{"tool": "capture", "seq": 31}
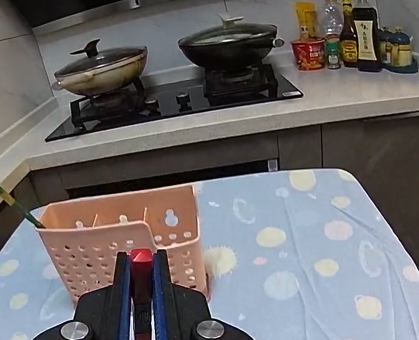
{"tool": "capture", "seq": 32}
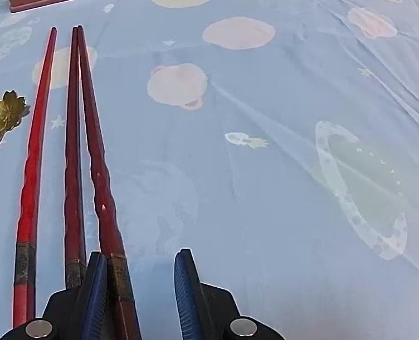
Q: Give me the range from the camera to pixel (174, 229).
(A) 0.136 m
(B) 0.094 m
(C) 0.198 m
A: A
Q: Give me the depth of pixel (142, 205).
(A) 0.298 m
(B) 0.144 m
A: B
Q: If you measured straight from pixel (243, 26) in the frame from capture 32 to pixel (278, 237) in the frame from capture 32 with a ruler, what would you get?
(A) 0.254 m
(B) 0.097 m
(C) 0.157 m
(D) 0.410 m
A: C
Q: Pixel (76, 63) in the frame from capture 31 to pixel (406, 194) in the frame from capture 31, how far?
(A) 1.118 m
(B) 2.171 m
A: A
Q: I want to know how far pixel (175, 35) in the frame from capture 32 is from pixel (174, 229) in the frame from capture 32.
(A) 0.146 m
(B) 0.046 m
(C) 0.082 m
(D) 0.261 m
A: A
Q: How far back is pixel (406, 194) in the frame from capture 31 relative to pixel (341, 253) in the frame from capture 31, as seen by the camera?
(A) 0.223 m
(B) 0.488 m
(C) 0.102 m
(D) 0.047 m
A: B
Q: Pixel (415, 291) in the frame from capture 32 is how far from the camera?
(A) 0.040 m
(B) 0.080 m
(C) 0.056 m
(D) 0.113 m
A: D
